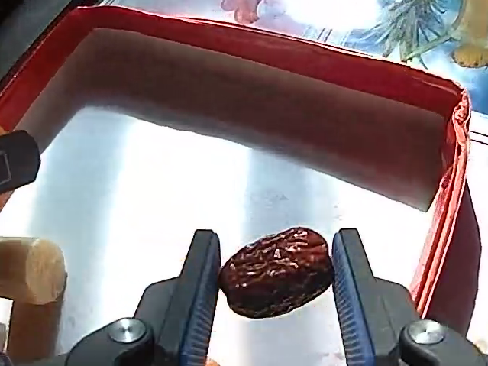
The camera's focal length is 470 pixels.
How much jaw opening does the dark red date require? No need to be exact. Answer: 1 inch
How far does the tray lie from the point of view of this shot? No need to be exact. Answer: 6 inches
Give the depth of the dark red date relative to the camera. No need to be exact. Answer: 4 inches
